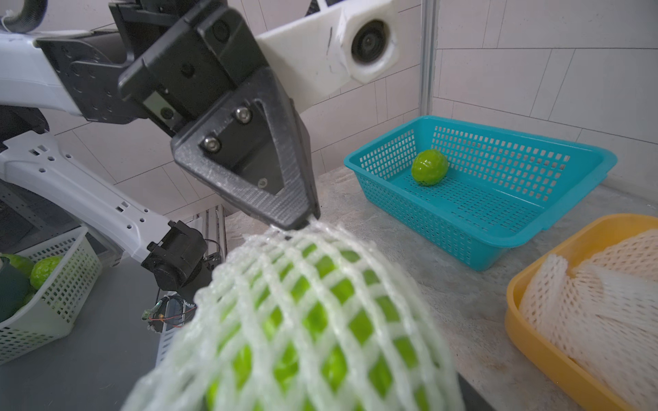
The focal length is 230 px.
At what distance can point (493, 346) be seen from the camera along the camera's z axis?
0.294 metres

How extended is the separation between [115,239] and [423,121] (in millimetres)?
655

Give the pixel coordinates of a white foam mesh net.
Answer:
(284, 237)

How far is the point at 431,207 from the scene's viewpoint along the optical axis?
0.343 m

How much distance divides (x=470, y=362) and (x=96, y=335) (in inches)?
25.90

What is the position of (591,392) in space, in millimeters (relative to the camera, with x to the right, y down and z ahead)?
(251, 148, 210)

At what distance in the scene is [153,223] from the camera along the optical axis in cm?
37.9

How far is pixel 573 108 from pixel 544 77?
8.0 cm

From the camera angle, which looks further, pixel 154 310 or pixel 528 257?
pixel 154 310

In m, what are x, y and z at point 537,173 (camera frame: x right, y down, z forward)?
(0.390, -0.074, 0.410)

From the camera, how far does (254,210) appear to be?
102 mm

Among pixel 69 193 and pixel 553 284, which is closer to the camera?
pixel 553 284

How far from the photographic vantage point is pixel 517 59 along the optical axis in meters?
0.500

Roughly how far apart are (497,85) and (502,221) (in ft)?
1.130

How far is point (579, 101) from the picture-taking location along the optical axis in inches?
17.16

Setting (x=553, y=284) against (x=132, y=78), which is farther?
(x=553, y=284)

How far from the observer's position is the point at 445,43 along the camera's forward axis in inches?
25.00

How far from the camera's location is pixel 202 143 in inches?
4.59
